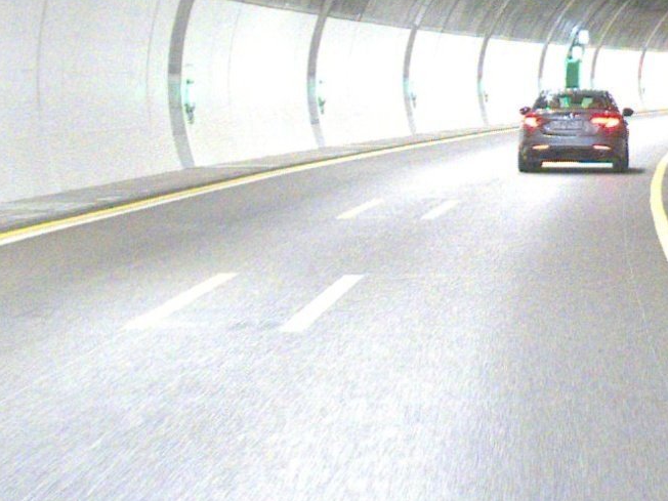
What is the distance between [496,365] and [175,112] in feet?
125

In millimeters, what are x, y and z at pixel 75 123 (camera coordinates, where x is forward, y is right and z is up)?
(47109, -3443, 1688)

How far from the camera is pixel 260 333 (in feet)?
67.5

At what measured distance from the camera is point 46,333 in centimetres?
2068

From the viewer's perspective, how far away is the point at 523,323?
21.6 metres

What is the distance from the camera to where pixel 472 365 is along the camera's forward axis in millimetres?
18472

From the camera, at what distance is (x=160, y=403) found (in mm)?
16333

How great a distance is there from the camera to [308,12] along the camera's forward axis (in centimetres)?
7269

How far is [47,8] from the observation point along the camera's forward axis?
148ft

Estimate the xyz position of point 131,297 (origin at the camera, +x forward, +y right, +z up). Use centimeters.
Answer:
(2383, -136, -31)

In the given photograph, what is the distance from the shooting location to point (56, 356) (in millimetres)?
19056

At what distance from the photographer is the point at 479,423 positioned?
50.4ft

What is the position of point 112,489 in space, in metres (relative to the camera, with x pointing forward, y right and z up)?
(12.93, -0.81, -0.86)
